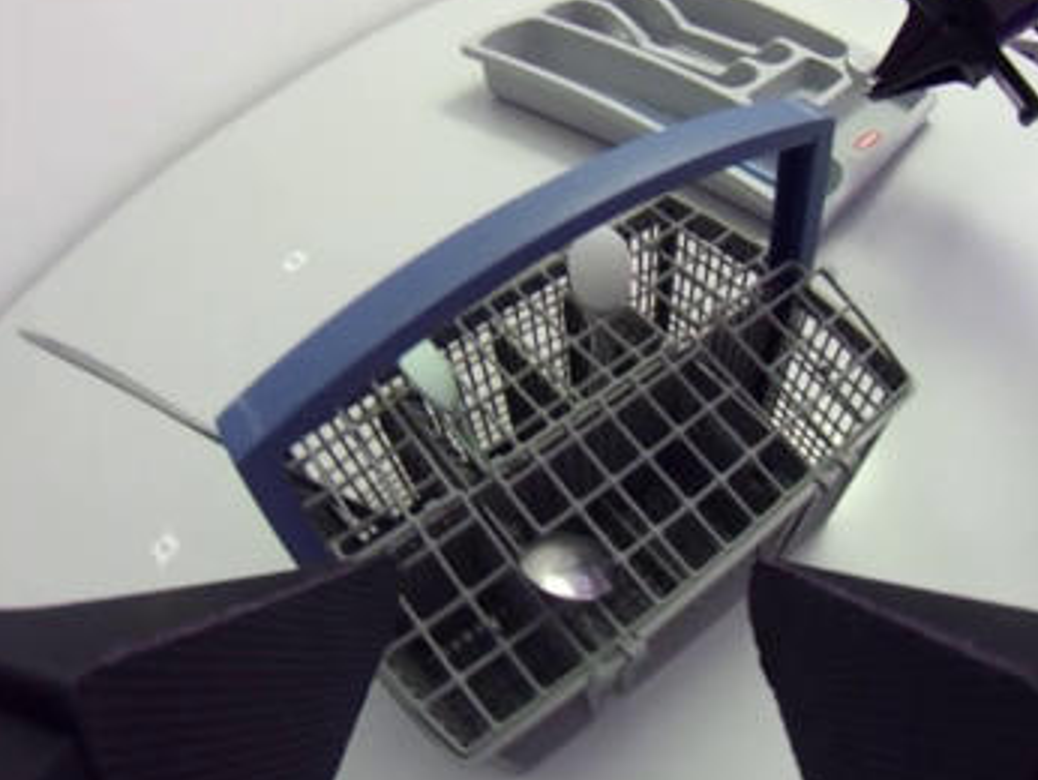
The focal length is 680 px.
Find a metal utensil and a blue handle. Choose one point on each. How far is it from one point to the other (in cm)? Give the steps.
Metal utensil: at (562, 565), depth ~ 19.5 cm
Blue handle: at (649, 166), depth ~ 17.0 cm
Difference across the image ~ 11.2 cm
Depth difference = 19.5 - 17.0 = 2.5 cm
Straight-line distance = sqrt(difference across the image**2 + depth difference**2) = sqrt(11.2**2 + 2.5**2) = 11.5 cm
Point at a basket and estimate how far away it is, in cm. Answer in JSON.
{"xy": [661, 430], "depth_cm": 24.4}
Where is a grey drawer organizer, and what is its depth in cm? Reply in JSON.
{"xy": [709, 40], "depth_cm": 61.0}
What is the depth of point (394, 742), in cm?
28.5
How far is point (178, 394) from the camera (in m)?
0.408
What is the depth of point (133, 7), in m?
0.462
